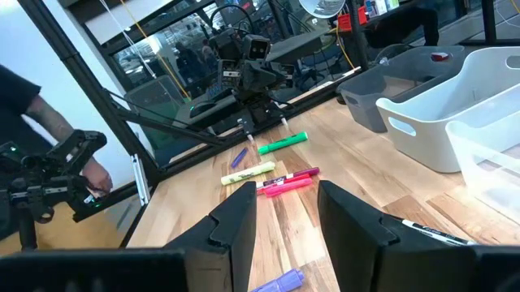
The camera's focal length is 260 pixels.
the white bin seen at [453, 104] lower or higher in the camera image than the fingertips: higher
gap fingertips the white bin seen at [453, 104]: 0.450 m
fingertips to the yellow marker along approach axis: 0.393 m
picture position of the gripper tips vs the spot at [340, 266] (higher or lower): higher
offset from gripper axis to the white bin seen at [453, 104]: 0.300 m right, 0.031 m down
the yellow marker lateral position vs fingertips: 0.013 m left
